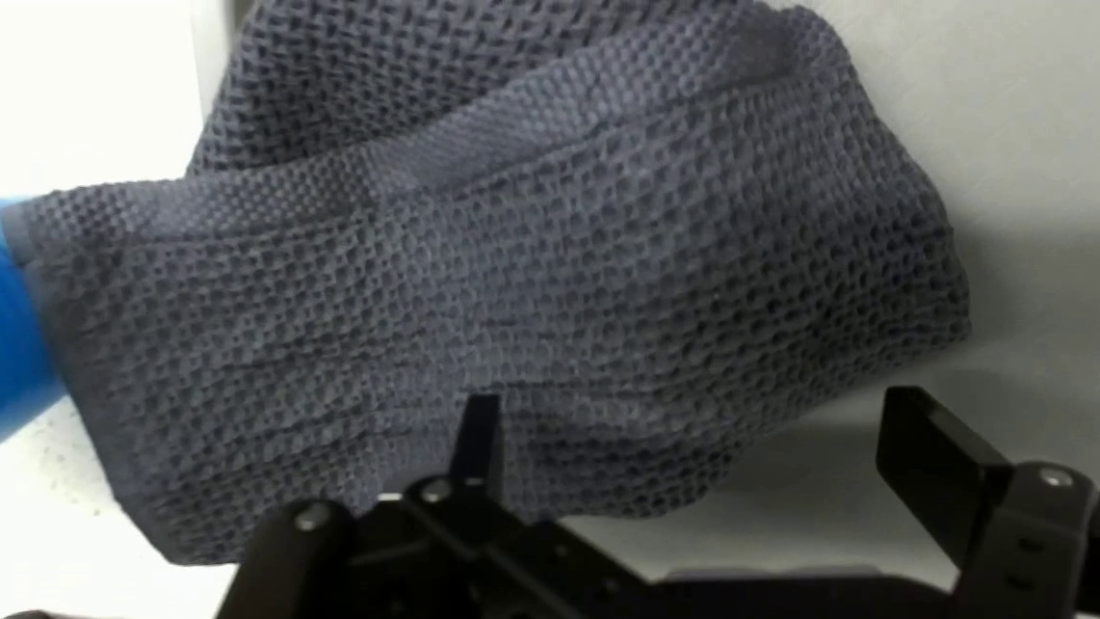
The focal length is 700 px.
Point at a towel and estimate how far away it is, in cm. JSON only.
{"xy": [554, 289], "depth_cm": 16.1}
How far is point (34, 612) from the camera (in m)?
0.26
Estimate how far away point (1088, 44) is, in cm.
18.4
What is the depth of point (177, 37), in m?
0.19
